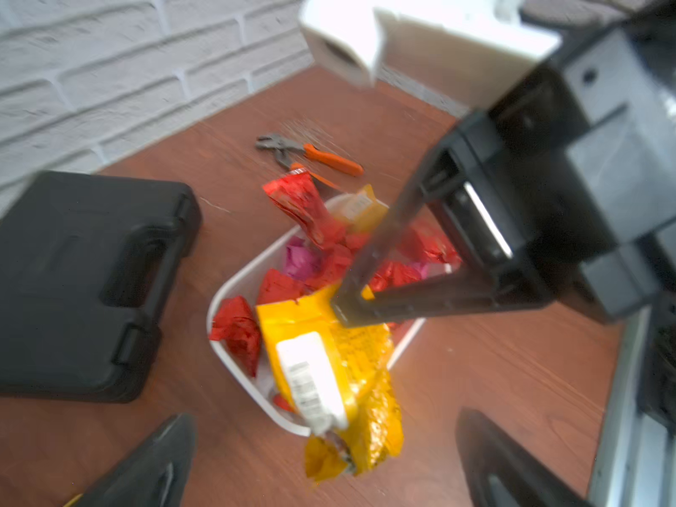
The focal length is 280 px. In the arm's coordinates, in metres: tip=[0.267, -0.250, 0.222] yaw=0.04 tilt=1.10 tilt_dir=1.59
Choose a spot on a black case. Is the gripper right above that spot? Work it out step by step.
Black case: pixel (44, 314)
Going straight down, the gripper lands at: (317, 459)
Error right in the picture: about -0.248 m
Error up in the picture: about 0.098 m
Picture right, in the arm's axes = (cos(yaw), sin(yaw)) = (cos(0.04), sin(0.04)) = (0.999, 0.040)
Picture up, in the arm's axes = (-sin(yaw), cos(yaw)) = (-0.040, 0.999)
Move = error right * picture right + error up * picture up = -0.248 * (0.999, 0.040) + 0.098 * (-0.040, 0.999) = (-0.252, 0.088) m
Target = tip + move = (0.267, -0.250) + (-0.252, 0.088) = (0.015, -0.162) m
Distance to move = sqrt((-0.252)^2 + 0.088^2) = 0.267 m
Lined up (within 0.02 m)? 0.267 >= 0.02, so no
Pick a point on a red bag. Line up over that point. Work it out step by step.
Red bag: pixel (236, 330)
Going straight down, the gripper lands at: (317, 459)
Error right in the picture: about -0.076 m
Error up in the picture: about 0.087 m
Picture right, in the arm's axes = (cos(yaw), sin(yaw)) = (cos(0.04), sin(0.04)) = (0.999, 0.040)
Picture up, in the arm's axes = (-sin(yaw), cos(yaw)) = (-0.040, 0.999)
Move = error right * picture right + error up * picture up = -0.076 * (0.999, 0.040) + 0.087 * (-0.040, 0.999) = (-0.079, 0.084) m
Target = tip + move = (0.267, -0.250) + (-0.079, 0.084) = (0.188, -0.166) m
Distance to move = sqrt((-0.079)^2 + 0.084^2) = 0.115 m
Lined up before moving (within 0.02 m)? 0.115 >= 0.02, so no
